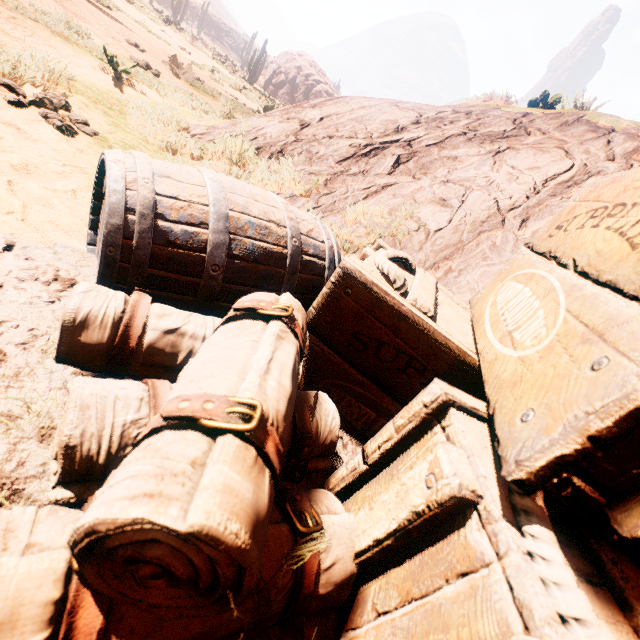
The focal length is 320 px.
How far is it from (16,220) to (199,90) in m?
9.31

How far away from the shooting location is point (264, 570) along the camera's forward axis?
1.88ft

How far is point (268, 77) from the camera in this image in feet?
102

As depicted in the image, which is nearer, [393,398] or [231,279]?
[393,398]

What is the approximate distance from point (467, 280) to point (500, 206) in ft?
2.77

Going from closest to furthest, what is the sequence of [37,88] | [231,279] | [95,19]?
[231,279] → [37,88] → [95,19]

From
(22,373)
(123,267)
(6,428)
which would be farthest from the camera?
(123,267)

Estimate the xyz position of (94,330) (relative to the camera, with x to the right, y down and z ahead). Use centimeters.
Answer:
(-55, 3, 78)

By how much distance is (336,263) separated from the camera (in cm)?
162

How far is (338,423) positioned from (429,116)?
13.6 feet

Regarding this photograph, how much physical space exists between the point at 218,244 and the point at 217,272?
10 cm

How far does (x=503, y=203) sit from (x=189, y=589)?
3.37 m

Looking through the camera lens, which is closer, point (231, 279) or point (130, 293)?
point (130, 293)

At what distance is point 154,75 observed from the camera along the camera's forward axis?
21.9 feet

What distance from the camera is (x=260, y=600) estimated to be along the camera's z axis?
56 cm

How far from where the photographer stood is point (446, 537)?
1.89 feet

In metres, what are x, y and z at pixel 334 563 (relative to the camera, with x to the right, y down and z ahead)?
(0.03, 0.50, 0.66)

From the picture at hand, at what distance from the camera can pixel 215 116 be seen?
525 centimetres

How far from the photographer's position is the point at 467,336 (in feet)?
3.96

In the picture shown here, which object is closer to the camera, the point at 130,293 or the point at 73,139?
the point at 130,293

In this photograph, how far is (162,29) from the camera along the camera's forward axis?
17.3m

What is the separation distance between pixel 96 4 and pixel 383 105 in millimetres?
12579

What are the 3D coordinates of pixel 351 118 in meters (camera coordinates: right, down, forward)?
(0.38, -2.45, 3.88)
